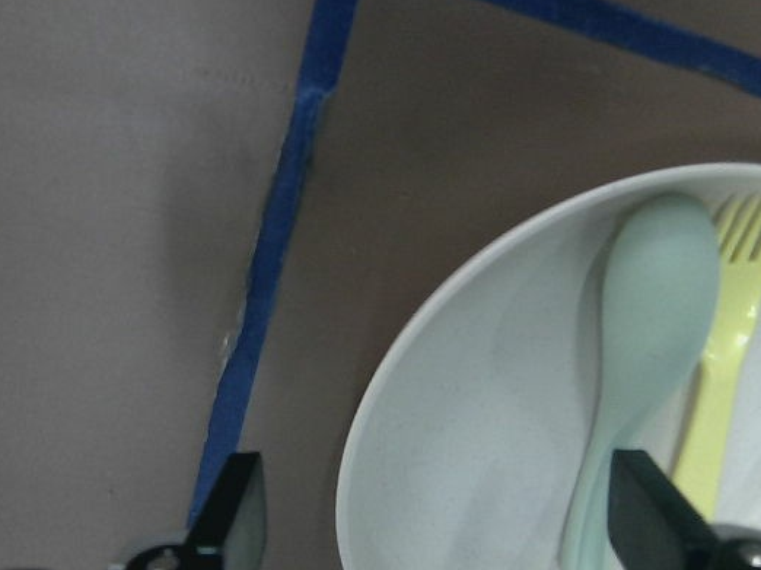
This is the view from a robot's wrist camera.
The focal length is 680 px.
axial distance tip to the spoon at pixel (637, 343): 45 millimetres
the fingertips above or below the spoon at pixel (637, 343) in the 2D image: Below
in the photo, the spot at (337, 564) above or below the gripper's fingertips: Below
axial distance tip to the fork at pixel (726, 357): 66 millimetres
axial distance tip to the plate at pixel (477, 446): 69 millimetres
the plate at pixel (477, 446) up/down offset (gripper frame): Down: 22 millimetres
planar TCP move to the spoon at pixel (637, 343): Right: 60 millimetres, up: 21 millimetres
